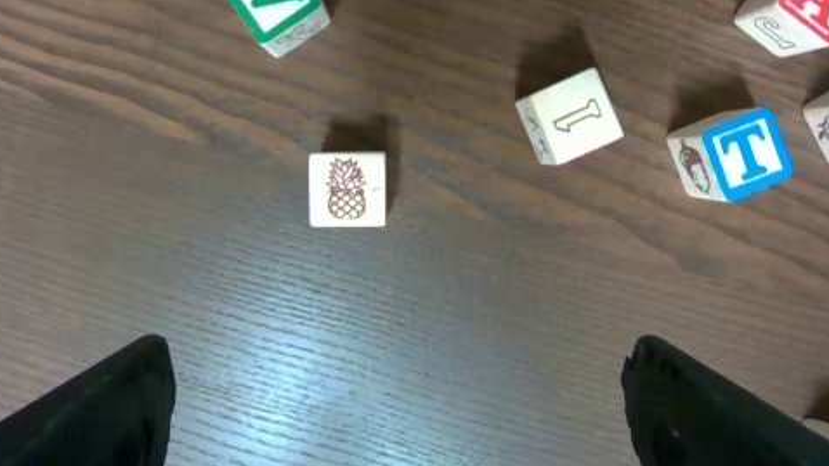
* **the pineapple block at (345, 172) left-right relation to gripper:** left
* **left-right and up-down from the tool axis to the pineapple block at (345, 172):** 18 mm left and 26 mm down
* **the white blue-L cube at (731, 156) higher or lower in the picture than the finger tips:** higher
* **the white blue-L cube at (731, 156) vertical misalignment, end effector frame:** 20 mm down
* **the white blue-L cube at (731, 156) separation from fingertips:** 191 mm
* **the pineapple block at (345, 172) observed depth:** 224 mm
